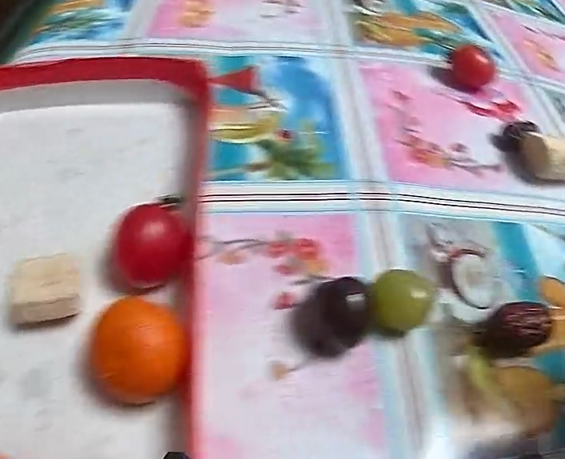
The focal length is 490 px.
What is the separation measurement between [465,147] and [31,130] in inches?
9.94

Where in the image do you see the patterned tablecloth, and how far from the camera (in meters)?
[311, 394], 0.177 meters

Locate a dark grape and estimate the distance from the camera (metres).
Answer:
(333, 314), 0.176 metres

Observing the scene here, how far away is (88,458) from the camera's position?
0.151 meters

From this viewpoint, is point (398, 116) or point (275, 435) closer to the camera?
point (275, 435)

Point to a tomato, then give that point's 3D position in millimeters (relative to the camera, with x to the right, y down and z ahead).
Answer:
(150, 245), at (-51, 5, 185)

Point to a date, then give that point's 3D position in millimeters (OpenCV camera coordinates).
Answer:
(516, 325), at (96, 37, 183)

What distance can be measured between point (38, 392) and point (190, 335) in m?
0.067

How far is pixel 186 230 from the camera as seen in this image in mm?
195

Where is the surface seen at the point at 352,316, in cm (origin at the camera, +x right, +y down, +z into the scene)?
(2.5, 3.2, 17.6)

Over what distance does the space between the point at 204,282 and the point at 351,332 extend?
0.223 ft

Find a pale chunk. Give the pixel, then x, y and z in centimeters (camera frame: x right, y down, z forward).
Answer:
[44,288], at (-9.0, 1.8, 16.9)

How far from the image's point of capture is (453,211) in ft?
0.799

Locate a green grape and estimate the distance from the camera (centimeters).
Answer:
(400, 301), 18.4 centimeters

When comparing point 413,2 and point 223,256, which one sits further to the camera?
point 413,2

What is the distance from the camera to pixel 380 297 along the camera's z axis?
0.186 m

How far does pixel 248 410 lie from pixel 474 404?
3.56 inches

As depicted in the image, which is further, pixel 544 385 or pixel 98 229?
pixel 98 229

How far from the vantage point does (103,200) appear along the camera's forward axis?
226 mm

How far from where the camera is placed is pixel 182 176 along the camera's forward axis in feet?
0.788

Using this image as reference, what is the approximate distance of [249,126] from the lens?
0.274m

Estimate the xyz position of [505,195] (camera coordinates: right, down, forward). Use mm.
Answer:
(123, -23, 256)

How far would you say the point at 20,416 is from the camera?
0.513 feet
